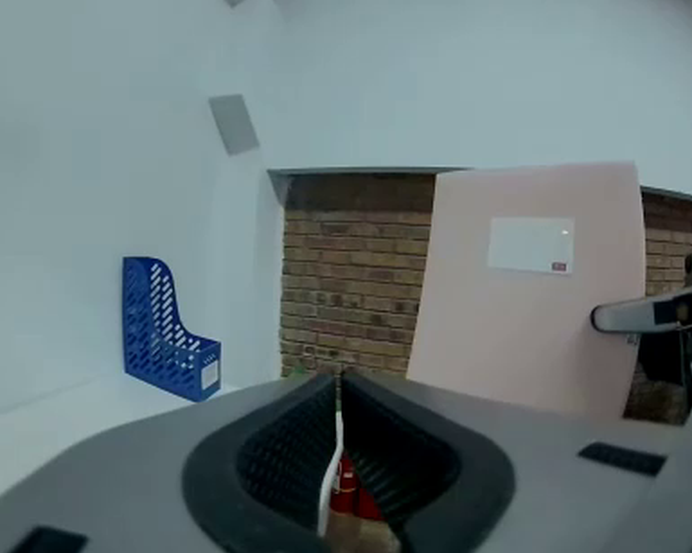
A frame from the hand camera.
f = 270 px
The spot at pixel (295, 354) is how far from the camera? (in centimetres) 115.6
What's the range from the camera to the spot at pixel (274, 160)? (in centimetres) 94.6
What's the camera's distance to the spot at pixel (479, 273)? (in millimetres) 283
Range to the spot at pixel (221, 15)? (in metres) 0.692
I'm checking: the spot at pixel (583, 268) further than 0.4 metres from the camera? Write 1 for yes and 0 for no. 0
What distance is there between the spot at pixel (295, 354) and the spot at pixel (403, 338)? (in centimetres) 46.1
